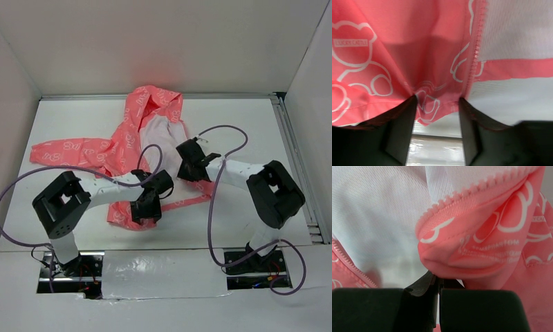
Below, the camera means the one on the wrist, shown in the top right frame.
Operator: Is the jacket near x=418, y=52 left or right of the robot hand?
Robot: Left
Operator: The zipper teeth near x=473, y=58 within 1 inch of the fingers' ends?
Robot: Nope
